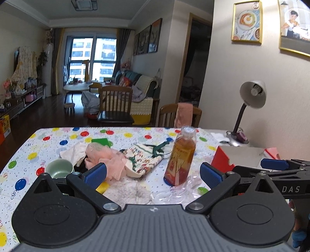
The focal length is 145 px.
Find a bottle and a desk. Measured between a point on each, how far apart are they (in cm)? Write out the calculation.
Bottle: pixel (180, 155), depth: about 38.1 cm
Desk: pixel (58, 133), depth: about 58.5 cm
Gap across the image: about 52.9 cm
Depth gap = 58.5 - 38.1 = 20.4 cm
Total distance = sqrt(gap across the image^2 + depth gap^2) = sqrt(52.9^2 + 20.4^2) = 56.7 cm
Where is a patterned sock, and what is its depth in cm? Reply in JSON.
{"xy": [143, 161], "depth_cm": 50.0}
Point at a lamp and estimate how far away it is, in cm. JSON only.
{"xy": [251, 95], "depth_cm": 54.8}
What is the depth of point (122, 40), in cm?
396.8
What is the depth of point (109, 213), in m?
0.05
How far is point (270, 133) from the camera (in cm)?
67.5
